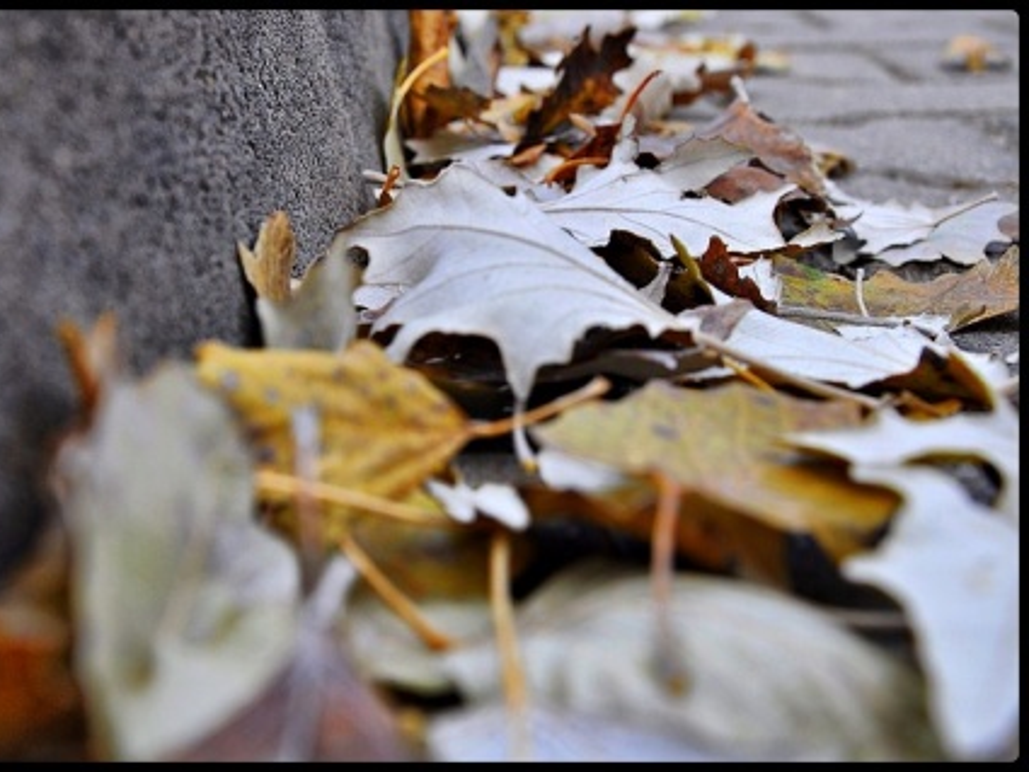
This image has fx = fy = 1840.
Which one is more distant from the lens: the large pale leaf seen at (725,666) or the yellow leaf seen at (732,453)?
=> the yellow leaf
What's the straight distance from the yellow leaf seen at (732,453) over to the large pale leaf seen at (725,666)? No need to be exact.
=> ~5 centimetres
